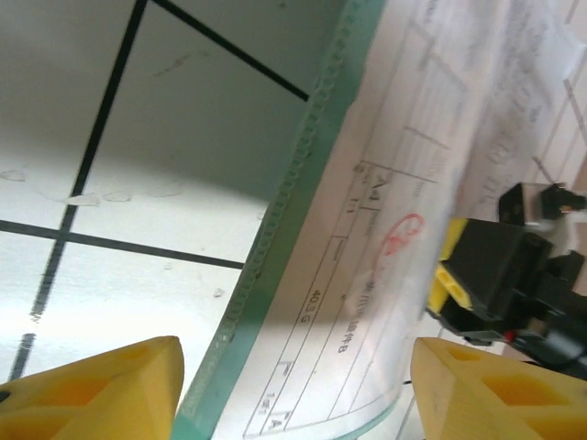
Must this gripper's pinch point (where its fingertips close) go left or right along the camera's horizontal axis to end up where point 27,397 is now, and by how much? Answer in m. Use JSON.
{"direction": "left", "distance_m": 0.047}

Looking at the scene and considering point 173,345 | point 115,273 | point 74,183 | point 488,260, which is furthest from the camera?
point 488,260

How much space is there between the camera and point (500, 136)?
370 millimetres

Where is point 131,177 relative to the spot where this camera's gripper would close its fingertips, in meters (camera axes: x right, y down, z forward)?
(-0.069, -0.053, 0.058)

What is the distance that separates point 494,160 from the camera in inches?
14.90

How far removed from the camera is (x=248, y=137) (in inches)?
7.18

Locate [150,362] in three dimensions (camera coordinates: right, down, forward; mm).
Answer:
(-29, 29, 75)

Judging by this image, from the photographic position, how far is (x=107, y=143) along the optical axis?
0.14 meters

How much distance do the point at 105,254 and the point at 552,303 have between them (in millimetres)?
248

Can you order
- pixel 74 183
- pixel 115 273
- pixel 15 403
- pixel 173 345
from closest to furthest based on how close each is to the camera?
pixel 15 403 → pixel 173 345 → pixel 74 183 → pixel 115 273

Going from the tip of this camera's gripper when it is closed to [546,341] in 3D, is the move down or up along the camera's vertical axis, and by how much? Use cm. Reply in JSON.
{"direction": "down", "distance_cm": 4.2}

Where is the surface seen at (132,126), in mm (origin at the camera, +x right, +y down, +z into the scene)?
(-65, -39, 147)

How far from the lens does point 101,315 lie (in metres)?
0.16

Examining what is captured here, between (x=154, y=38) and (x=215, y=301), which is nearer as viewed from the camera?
(x=154, y=38)

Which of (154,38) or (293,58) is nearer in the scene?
(154,38)

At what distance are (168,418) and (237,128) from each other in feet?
0.43

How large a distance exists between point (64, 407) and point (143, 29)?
133 millimetres

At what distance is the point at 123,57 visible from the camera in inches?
5.42

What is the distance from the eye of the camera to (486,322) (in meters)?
0.24

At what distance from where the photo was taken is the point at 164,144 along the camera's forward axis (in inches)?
6.18

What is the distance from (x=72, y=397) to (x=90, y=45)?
0.12m

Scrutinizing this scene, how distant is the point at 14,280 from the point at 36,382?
90mm

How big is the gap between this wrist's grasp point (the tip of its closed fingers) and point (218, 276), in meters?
0.11

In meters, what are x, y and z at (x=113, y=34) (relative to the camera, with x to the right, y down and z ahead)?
(-0.066, -0.070, 0.133)

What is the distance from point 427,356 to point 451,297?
22.5cm

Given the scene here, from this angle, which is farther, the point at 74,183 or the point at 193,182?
the point at 193,182

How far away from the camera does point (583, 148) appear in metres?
0.58
